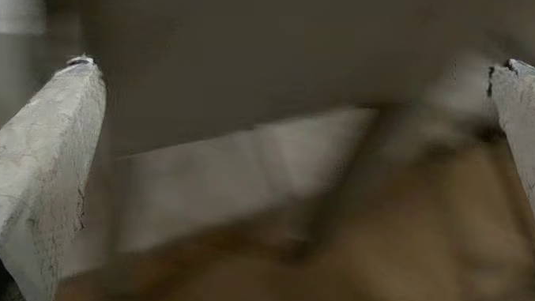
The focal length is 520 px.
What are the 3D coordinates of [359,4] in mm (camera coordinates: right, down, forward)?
(64, -101, 349)

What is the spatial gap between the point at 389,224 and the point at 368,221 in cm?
4.9

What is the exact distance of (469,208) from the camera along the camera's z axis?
3.834 ft

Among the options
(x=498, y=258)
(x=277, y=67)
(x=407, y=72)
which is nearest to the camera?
(x=277, y=67)

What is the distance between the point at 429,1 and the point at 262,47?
0.447ft

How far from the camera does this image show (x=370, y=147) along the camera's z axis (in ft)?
2.089

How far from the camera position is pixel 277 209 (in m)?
1.032

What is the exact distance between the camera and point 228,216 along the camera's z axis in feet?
3.258

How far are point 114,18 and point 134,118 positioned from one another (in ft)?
0.340

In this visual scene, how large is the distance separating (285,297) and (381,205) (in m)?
0.302

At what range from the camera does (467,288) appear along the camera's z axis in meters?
1.059

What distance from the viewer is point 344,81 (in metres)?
0.439

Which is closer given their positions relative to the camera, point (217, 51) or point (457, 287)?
point (217, 51)

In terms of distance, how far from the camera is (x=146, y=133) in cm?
38.6

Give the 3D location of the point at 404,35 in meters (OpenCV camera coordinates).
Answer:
(0.112, -0.094, 0.412)

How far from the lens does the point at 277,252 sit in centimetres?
98.4

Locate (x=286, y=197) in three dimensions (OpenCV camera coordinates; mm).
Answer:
(38, 93, 1050)

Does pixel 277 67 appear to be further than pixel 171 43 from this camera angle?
Yes

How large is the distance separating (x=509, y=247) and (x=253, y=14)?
3.367 ft

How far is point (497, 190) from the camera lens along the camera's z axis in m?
1.216

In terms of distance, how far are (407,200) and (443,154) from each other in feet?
0.590

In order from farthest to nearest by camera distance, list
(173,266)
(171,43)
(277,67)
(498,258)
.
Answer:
(498,258), (173,266), (277,67), (171,43)

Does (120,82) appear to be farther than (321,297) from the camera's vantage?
No
